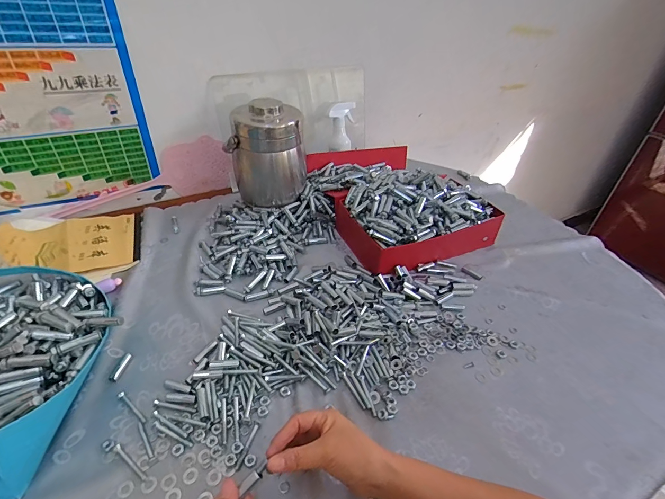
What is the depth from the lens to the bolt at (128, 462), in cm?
38.8
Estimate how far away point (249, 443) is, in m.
0.403
